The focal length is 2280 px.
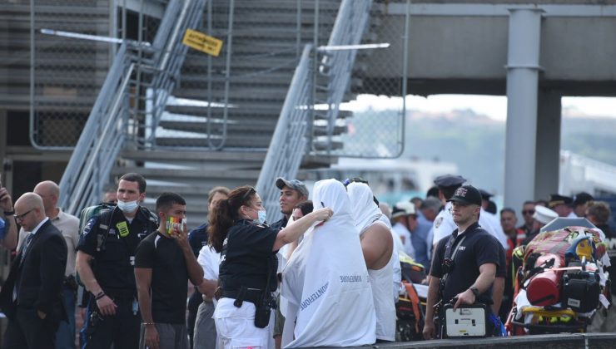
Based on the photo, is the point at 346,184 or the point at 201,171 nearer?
the point at 346,184

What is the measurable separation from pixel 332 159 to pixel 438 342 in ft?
44.2

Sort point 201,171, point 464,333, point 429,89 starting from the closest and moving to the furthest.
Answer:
1. point 464,333
2. point 201,171
3. point 429,89

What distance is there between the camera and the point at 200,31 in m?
31.3

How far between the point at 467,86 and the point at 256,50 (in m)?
5.91

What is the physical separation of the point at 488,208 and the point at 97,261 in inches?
473

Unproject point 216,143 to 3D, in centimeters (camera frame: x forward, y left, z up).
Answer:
(2970, 119, 41)

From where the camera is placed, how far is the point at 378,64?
31.1 meters

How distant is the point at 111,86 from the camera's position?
27.2 m

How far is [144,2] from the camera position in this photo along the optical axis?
30375 millimetres

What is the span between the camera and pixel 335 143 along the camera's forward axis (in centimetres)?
2961

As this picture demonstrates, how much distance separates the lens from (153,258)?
653 inches

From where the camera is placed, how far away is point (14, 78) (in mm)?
29281

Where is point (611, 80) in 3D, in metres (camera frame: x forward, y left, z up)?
(31.23, -4.15, 1.29)

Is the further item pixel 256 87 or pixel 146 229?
pixel 256 87

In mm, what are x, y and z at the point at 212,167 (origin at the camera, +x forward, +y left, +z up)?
(28234, 1180, 88)

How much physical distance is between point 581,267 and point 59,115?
1452 centimetres

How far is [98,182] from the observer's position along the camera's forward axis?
2612 centimetres

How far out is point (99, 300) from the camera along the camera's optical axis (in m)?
17.3

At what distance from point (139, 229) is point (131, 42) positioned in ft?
32.7

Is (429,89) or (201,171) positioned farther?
(429,89)

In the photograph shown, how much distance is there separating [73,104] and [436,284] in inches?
481

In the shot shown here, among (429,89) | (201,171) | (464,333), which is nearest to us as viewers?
(464,333)
